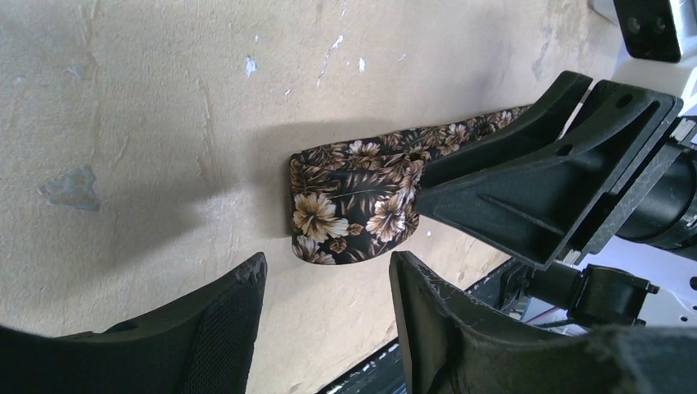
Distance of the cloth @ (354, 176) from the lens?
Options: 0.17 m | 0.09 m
0.17 m
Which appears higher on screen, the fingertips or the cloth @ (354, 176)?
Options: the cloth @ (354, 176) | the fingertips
the cloth @ (354, 176)
